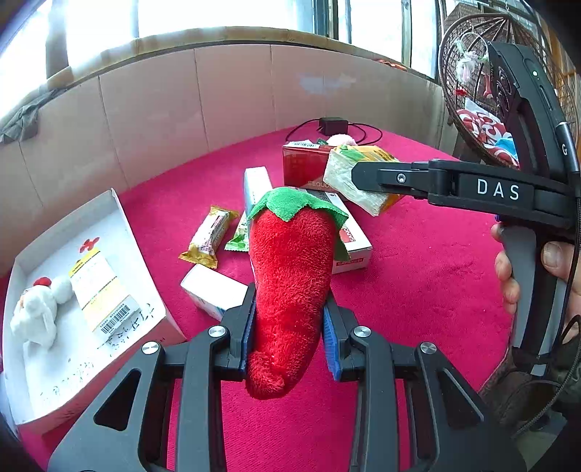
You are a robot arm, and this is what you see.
Compare the depth of the shallow white cardboard tray at column 119, row 233 and pixel column 167, row 105; which is closer to the camera?
the shallow white cardboard tray at column 119, row 233
Along the camera's viewing axis, how much farther is the red felt table at column 417, row 291 than the fuzzy red chili toy at column 291, row 276?
about 90 millimetres
Is the camera closer to pixel column 124, row 354 than to pixel column 304, row 343?
no
Estimate how far the red felt table at column 417, row 291 lies from the shallow white cardboard tray at column 119, row 233 in the physical scene.
about 387 millimetres
Depth to pixel column 429, row 183, please.
about 80 millimetres
Camera-to-pixel column 386, row 118 range?
about 932 millimetres
I'm trying to tell which is farther from the camera, pixel column 292, row 50 or pixel column 237, row 248.
pixel column 292, row 50
